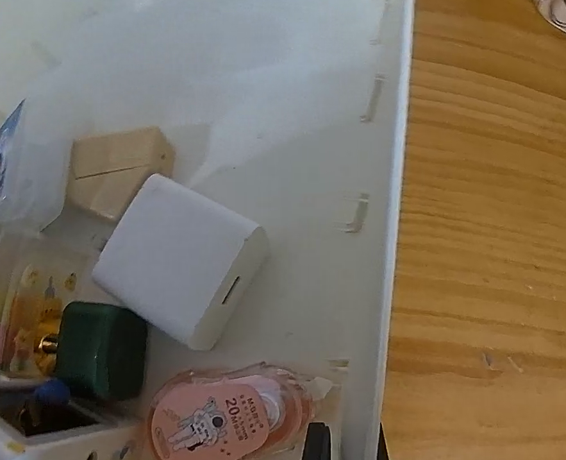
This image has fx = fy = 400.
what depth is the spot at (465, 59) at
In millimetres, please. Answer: 235
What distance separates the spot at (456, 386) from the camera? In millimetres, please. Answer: 164
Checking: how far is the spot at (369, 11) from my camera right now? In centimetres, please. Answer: 19.5
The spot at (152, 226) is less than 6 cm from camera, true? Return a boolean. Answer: False
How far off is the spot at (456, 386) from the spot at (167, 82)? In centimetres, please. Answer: 21.0
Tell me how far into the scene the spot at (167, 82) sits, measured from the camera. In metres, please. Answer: 0.191
